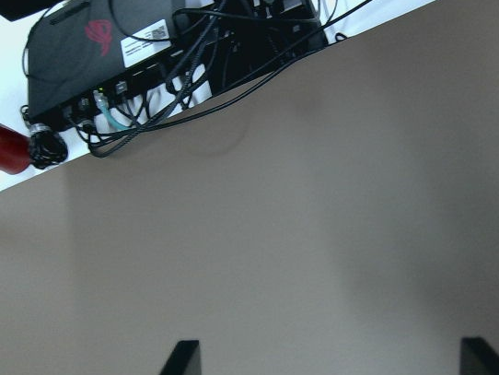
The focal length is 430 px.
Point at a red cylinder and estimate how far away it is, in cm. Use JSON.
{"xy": [15, 160], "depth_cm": 61.8}
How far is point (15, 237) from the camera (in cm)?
55.8
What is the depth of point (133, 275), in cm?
47.9
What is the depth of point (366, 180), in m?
0.430
